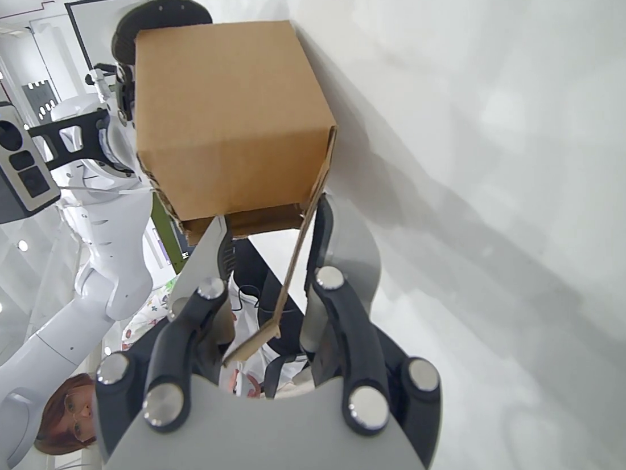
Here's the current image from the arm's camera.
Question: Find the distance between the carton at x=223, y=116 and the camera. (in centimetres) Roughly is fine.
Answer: 10 centimetres.

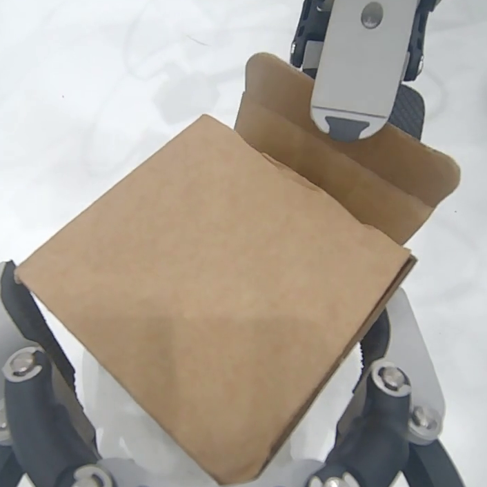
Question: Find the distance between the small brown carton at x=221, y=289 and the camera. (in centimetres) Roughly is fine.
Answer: 9 centimetres.

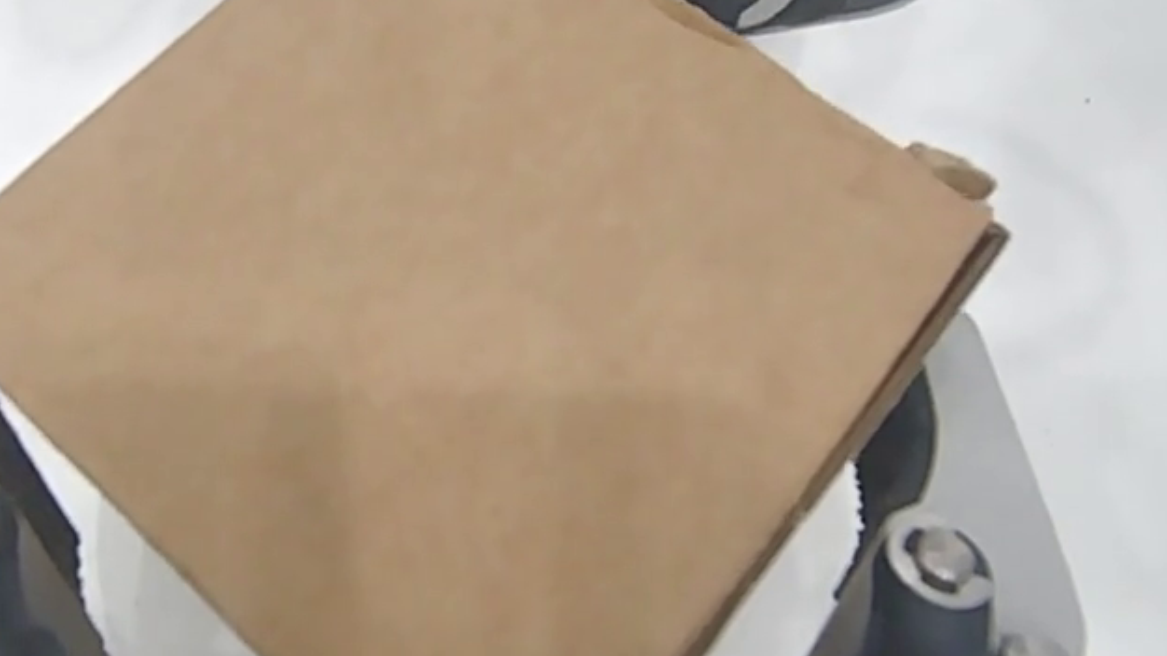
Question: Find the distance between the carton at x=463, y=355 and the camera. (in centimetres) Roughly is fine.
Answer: 8 centimetres.

